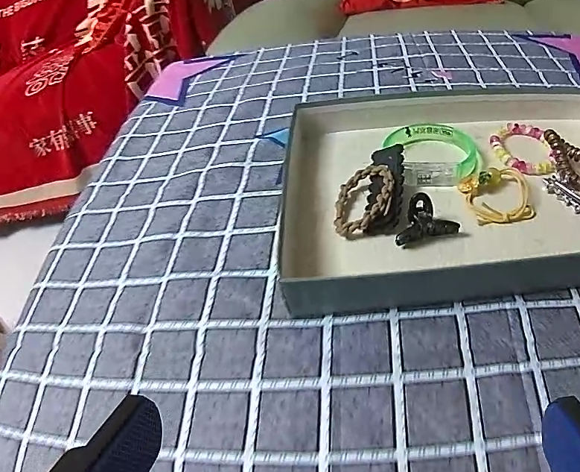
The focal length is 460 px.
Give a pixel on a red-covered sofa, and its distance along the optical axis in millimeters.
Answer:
[48,41], 1471 millimeters

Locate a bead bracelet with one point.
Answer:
(517, 149)

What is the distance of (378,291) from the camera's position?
255mm

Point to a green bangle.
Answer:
(432, 153)

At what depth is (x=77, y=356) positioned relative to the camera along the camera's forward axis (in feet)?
0.938

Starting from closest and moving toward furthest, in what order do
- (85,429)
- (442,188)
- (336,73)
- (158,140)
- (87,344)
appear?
(85,429) < (87,344) < (442,188) < (158,140) < (336,73)

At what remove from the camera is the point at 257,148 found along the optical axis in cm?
42.5

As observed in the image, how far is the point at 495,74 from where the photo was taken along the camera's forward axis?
0.468 meters

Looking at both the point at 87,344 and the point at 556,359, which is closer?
the point at 556,359

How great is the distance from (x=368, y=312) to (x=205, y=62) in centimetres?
50.9

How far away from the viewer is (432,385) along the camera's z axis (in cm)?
22.6

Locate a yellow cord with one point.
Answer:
(499, 197)

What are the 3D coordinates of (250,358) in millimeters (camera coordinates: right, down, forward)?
(-24, 71, 262)

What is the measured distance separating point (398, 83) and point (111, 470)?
48.0cm

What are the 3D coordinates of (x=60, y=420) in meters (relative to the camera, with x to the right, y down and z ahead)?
(-0.151, 0.113, 0.252)

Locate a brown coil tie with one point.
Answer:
(573, 160)

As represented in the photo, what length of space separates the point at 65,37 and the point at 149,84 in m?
0.719

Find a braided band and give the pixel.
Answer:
(365, 201)

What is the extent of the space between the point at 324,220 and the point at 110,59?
99.2 cm

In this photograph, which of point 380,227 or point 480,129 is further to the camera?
point 480,129

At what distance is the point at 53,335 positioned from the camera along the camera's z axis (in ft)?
0.992

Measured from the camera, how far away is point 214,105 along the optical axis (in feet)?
1.688

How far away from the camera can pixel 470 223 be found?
0.993ft
